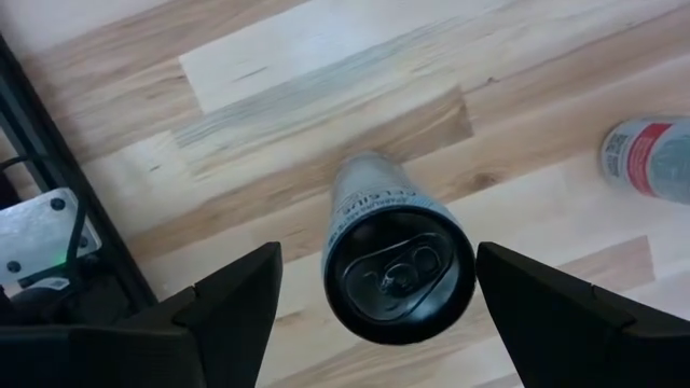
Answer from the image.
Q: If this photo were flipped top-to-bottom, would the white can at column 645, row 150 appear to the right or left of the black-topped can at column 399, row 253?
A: Right
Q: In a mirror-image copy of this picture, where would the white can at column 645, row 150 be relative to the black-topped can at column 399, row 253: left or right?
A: Left
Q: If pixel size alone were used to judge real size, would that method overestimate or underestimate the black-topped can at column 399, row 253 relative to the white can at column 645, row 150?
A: Overestimate
